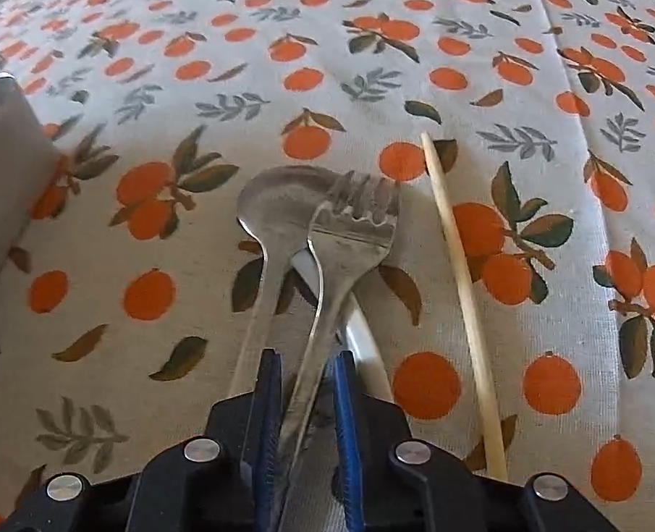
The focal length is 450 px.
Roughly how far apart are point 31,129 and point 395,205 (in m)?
0.170

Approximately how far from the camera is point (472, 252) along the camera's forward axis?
154 mm

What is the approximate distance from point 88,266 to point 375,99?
151 mm

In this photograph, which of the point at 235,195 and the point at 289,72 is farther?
the point at 289,72

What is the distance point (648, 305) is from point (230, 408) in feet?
0.492

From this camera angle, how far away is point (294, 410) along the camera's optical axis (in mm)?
126

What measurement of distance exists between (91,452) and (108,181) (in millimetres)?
123

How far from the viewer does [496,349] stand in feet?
0.440

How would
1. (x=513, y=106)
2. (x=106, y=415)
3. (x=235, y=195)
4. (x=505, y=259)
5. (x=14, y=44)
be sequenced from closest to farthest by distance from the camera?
1. (x=106, y=415)
2. (x=505, y=259)
3. (x=235, y=195)
4. (x=513, y=106)
5. (x=14, y=44)

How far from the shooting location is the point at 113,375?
136mm

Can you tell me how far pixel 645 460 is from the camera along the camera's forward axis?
107 mm

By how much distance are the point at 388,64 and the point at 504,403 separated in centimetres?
18.0

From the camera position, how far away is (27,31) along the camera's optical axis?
32.8 cm

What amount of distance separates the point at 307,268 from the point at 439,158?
0.255ft

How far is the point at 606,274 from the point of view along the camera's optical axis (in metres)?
0.145

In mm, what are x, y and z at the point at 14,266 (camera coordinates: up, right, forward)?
(-1, -140, 164)

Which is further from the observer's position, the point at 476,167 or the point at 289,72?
the point at 289,72

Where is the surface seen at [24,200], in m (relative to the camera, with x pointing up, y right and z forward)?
(0.030, -0.142, 0.173)

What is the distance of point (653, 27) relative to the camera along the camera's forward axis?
26.3 cm

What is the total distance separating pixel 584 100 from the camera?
202mm

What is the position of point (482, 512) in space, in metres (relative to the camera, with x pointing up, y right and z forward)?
(-0.041, 0.026, 0.063)

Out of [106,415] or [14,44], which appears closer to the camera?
[106,415]

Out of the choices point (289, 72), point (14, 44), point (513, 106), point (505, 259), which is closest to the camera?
point (505, 259)
